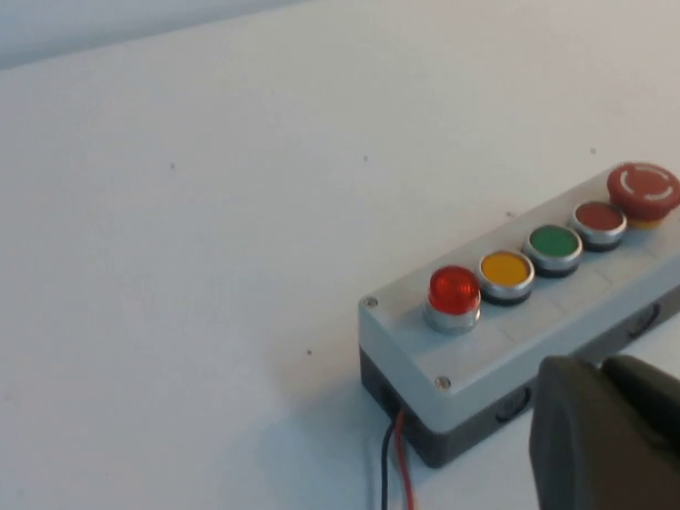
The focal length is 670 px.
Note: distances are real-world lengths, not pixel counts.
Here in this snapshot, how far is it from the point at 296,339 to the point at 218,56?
360 millimetres

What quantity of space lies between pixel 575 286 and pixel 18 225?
1.295 feet

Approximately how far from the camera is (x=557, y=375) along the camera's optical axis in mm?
108

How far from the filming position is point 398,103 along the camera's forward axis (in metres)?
0.578

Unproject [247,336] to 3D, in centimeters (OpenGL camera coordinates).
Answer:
(-5.7, -5.0, -41.7)

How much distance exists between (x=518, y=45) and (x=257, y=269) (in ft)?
1.132

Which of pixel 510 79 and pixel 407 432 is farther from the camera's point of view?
pixel 510 79

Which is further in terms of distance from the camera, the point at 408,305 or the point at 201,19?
the point at 201,19

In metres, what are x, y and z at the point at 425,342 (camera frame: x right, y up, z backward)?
(0.040, -0.042, -0.320)

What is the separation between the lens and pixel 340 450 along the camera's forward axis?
1.175 ft

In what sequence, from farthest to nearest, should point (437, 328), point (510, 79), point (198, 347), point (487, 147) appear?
point (510, 79)
point (487, 147)
point (198, 347)
point (437, 328)

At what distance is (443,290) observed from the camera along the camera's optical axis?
31.7 centimetres

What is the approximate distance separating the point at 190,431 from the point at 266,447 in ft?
0.145

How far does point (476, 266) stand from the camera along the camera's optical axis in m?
0.343

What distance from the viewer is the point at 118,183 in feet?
1.741

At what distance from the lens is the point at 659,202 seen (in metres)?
0.350

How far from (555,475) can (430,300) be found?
0.711 ft

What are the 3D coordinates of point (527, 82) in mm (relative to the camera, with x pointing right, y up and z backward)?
(160, 147, -583)

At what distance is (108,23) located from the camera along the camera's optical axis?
2.243 feet

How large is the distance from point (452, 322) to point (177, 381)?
17.4cm

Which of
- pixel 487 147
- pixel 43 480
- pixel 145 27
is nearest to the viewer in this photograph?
pixel 43 480

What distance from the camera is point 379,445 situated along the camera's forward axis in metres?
0.358

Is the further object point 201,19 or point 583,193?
point 201,19
